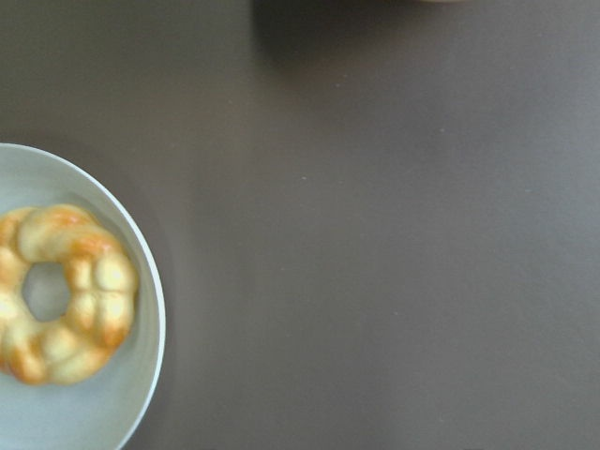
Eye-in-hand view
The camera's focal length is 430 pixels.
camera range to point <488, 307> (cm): 25
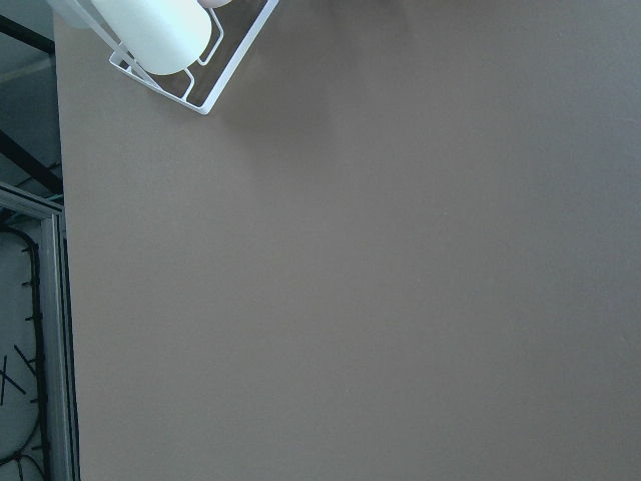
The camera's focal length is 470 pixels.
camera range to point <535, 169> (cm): 41
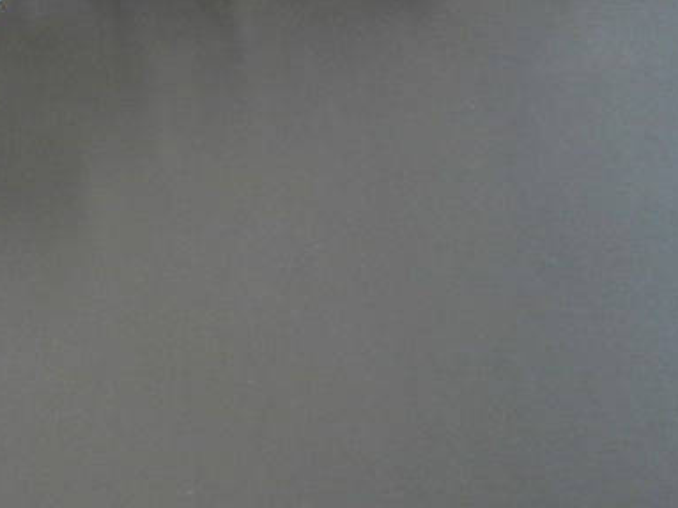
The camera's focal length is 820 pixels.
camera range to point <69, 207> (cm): 46
